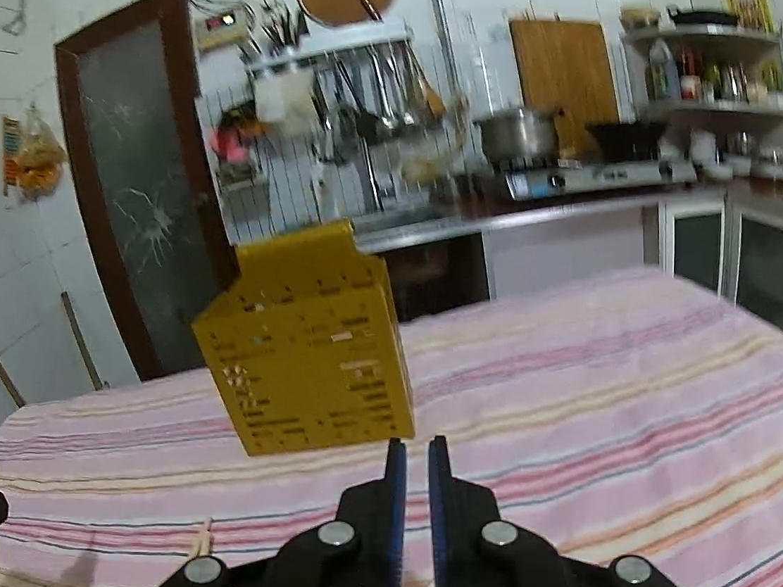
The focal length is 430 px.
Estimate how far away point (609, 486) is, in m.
0.245
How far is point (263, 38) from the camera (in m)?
1.216
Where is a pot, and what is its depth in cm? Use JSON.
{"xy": [512, 136], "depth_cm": 115.7}
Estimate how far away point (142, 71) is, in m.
1.203
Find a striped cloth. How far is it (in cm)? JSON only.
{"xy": [625, 412], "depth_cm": 30.3}
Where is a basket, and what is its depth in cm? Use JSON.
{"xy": [301, 345], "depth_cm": 30.9}
